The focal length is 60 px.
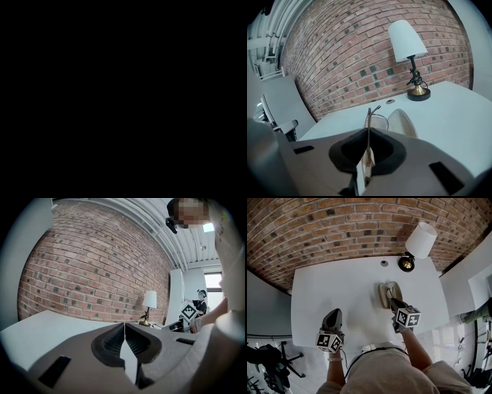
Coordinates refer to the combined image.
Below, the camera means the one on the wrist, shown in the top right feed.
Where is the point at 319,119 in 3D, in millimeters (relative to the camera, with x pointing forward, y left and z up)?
(821, 805, -359)

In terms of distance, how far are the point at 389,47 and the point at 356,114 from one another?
0.484 meters

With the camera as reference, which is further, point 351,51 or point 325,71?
point 325,71

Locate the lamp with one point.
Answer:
(408, 40)

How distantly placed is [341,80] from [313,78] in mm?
383

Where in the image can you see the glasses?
(377, 122)

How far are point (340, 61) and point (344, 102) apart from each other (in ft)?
1.162

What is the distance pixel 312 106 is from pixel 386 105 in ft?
3.335

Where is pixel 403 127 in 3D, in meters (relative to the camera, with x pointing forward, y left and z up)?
(0.146, -0.093, -0.081)

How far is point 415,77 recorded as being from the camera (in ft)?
0.856

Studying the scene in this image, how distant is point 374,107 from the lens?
1.306 feet

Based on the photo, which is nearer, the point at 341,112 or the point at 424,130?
the point at 424,130

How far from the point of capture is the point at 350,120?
0.364 m

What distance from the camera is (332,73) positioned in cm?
46.6

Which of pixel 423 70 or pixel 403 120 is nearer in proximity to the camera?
pixel 403 120

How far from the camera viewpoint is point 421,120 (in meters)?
0.172

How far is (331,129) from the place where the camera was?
1.084 feet

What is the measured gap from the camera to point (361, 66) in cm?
40.5

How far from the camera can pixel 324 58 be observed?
420mm
